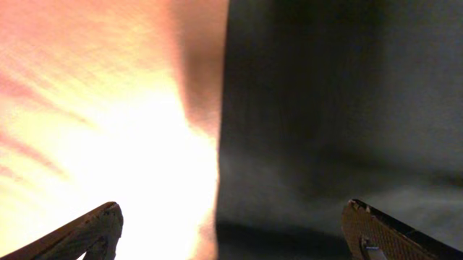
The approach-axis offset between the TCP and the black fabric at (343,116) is 10 cm.
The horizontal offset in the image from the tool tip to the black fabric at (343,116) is 9 cm to the right.
